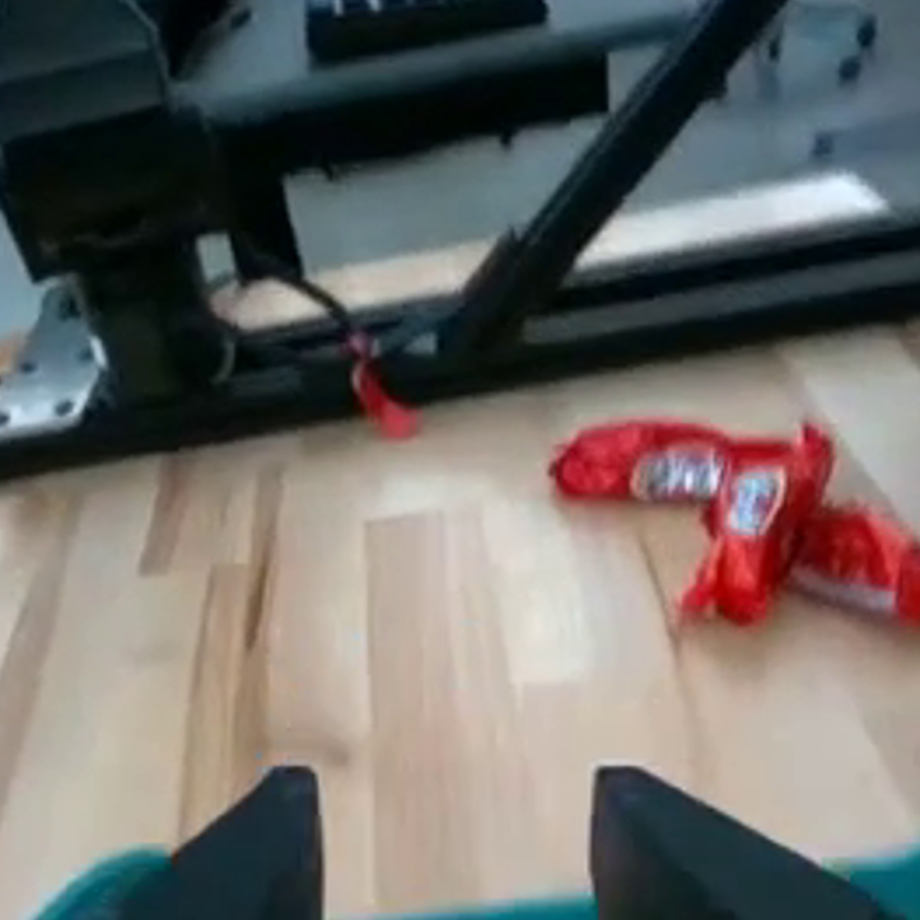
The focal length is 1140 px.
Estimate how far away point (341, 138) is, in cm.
75.5
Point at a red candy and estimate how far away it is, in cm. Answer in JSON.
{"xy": [778, 470], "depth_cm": 35.1}
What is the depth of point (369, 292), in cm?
57.4
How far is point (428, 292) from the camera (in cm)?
55.9
